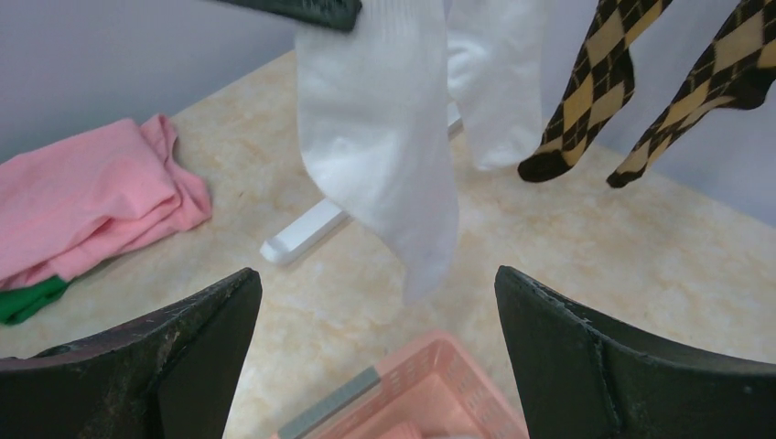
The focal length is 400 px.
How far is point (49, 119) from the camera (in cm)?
52.9
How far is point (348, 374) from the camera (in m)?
0.373
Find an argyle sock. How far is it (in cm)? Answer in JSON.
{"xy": [599, 89], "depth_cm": 37.8}
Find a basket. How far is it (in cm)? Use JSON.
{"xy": [426, 388], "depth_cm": 35.8}
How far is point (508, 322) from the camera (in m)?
0.137
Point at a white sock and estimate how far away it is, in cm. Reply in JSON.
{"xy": [372, 72], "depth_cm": 15.2}
